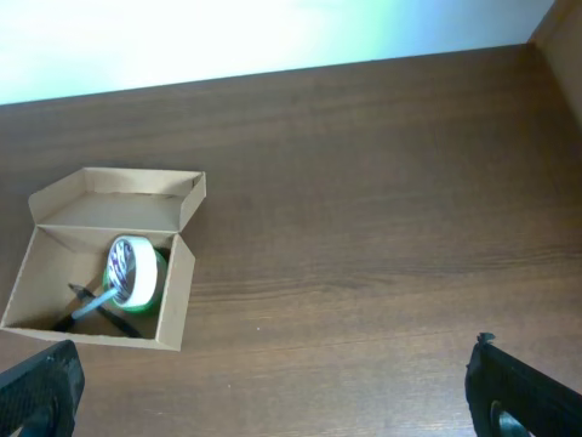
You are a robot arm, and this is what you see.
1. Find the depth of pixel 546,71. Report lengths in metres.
0.739m from the camera.
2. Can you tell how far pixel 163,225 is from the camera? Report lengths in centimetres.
Approximately 51.8cm.
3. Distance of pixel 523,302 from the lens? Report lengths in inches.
Around 22.0in.
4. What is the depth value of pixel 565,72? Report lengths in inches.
Estimated at 27.9in.
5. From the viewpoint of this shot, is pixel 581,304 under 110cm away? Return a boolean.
True
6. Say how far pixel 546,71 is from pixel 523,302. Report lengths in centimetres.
Roughly 45.3cm in a straight line.
